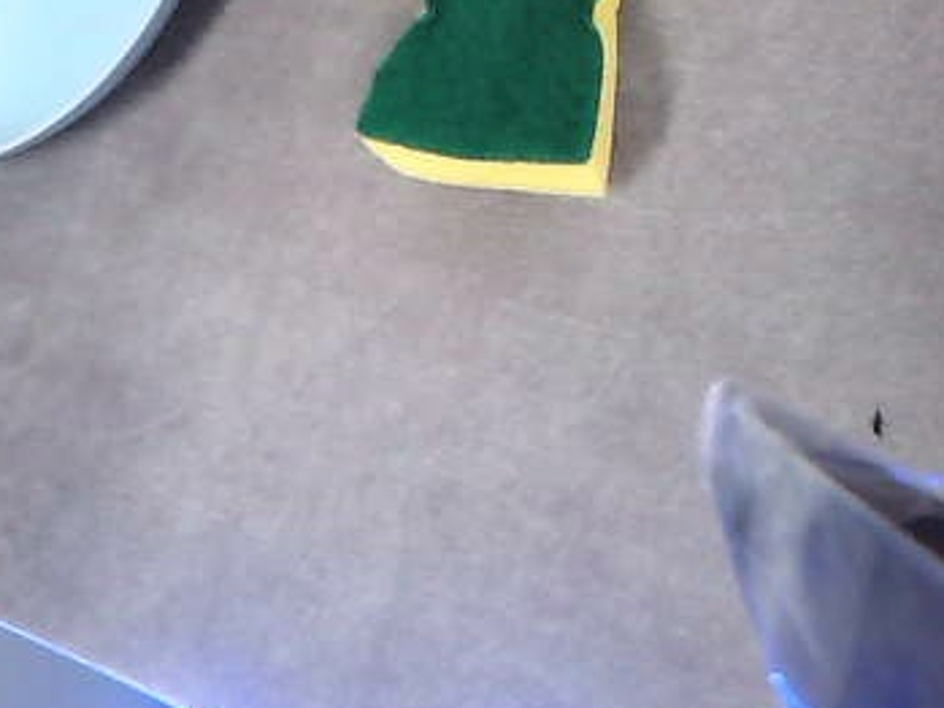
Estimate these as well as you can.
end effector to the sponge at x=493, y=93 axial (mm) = 186
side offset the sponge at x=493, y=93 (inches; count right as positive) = 1.7
